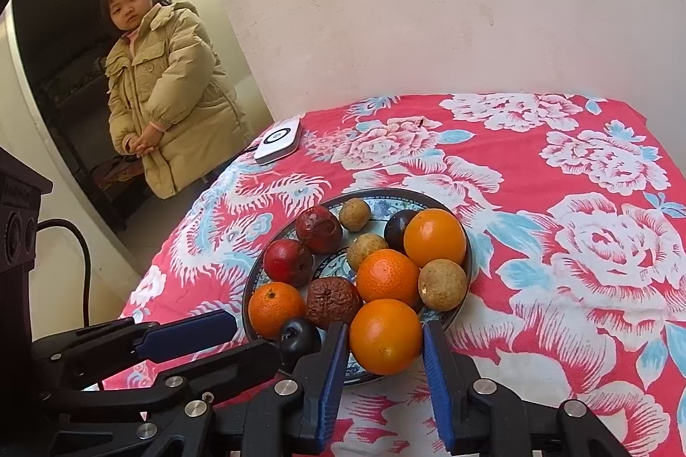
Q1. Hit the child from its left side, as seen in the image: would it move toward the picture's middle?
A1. yes

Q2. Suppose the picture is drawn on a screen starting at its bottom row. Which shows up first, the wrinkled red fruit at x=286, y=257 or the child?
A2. the wrinkled red fruit

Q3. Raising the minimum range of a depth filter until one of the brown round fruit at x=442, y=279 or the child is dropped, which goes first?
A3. the brown round fruit

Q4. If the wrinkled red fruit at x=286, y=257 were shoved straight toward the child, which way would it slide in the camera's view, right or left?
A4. left

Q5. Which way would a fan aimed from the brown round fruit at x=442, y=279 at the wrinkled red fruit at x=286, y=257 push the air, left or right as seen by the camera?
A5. left

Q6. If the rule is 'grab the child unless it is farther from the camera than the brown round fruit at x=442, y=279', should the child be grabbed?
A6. no

